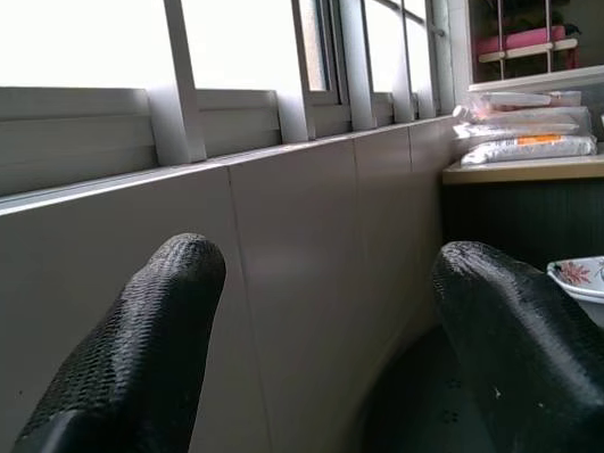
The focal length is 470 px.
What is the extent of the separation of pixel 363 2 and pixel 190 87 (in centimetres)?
42.9

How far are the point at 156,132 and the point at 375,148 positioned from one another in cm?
25.4

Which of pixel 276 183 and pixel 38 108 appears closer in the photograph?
pixel 38 108

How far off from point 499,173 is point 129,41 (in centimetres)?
61.0

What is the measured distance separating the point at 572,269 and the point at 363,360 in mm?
321

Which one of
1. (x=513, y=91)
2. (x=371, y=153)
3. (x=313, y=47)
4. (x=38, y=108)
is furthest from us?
(x=513, y=91)

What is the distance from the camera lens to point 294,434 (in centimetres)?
34.3

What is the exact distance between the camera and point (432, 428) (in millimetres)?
402

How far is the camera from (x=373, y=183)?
495 millimetres

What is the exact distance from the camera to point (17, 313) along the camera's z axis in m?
0.169

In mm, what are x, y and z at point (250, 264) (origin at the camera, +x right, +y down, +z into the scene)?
(-33, 24, 295)

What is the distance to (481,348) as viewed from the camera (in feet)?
0.269

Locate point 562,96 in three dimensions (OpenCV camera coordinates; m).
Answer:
(0.440, -0.220, 0.776)

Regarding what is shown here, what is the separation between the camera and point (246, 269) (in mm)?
291

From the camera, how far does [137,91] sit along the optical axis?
32.2cm

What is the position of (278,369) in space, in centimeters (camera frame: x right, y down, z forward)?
(-1.7, 9.8, 32.3)

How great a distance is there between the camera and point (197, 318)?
8.4cm

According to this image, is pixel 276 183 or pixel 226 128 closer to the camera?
pixel 276 183

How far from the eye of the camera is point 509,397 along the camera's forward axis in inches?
2.89

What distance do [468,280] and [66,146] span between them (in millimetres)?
266

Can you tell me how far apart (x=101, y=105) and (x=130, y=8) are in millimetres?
72

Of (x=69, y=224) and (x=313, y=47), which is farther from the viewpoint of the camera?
(x=313, y=47)

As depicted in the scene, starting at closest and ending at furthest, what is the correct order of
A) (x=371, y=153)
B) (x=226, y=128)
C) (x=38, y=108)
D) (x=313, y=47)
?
(x=38, y=108)
(x=226, y=128)
(x=371, y=153)
(x=313, y=47)
